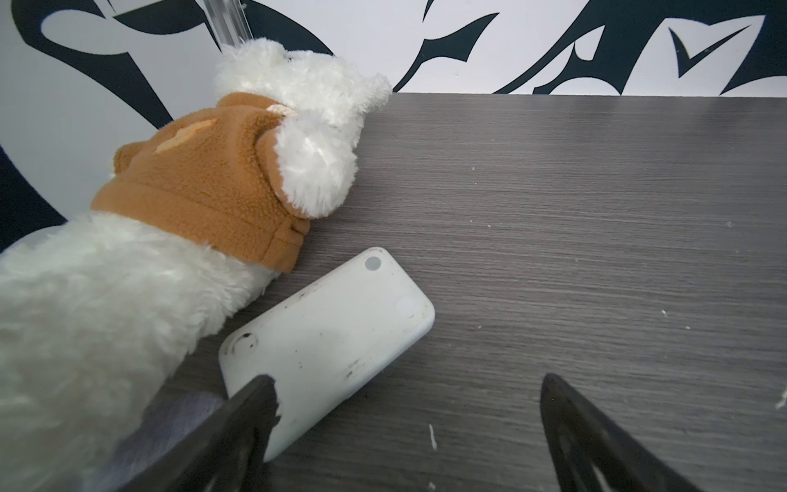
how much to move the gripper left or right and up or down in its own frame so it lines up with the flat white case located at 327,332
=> left 4.0 cm / down 2.4 cm
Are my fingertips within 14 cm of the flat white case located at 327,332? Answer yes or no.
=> yes
